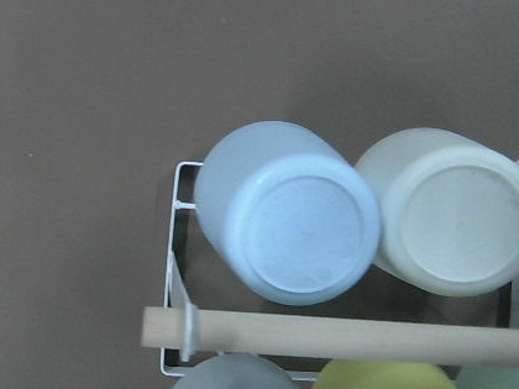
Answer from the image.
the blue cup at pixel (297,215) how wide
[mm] 65 mm.
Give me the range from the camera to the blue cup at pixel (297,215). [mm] 236 mm.
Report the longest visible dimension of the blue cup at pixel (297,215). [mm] 92 mm.
